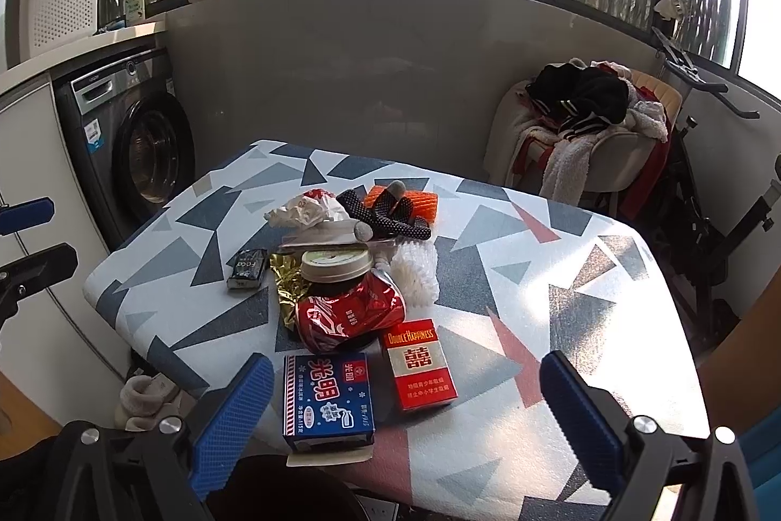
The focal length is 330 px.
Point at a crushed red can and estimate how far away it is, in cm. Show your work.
Position in the image: (373, 304)
Endpoints: (298, 332), (399, 290)
Apparent size = √((399 − 298)² + (332 − 290)²) = 109 px
Physical size ≈ 9.8 cm
Depth = focal length × physical size ÷ apparent size = 330 × 9.8 ÷ 109 = 29.7 cm
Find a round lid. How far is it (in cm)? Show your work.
Position in the image: (322, 265)
Endpoints: (301, 267), (372, 264)
Apparent size = √((372 − 301)² + (267 − 264)²) = 71 px
Physical size ≈ 8.2 cm
Depth = focal length × physical size ÷ apparent size = 330 × 8.2 ÷ 71 = 38.1 cm
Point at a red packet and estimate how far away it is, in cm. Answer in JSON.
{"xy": [412, 345], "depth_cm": 31.6}
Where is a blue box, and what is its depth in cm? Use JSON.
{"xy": [328, 399], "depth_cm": 26.5}
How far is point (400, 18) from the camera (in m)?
0.98
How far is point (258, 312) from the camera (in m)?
0.38
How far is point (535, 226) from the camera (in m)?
0.55
